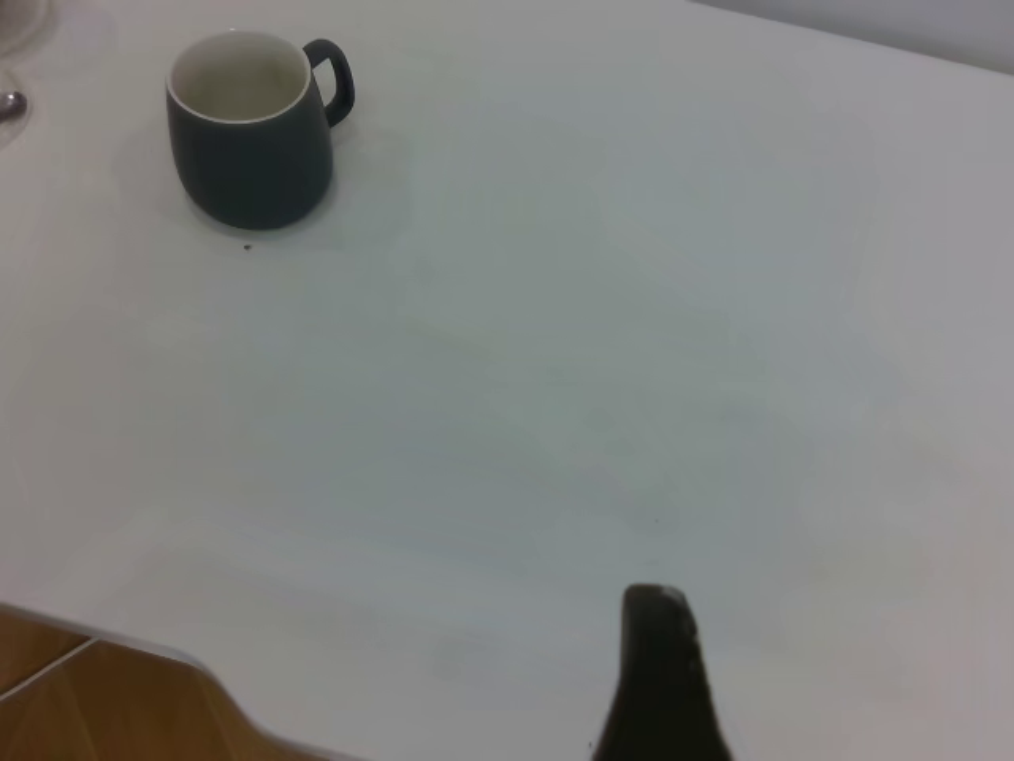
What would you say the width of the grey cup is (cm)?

9.3 centimeters

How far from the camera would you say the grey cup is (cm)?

53.6 centimeters

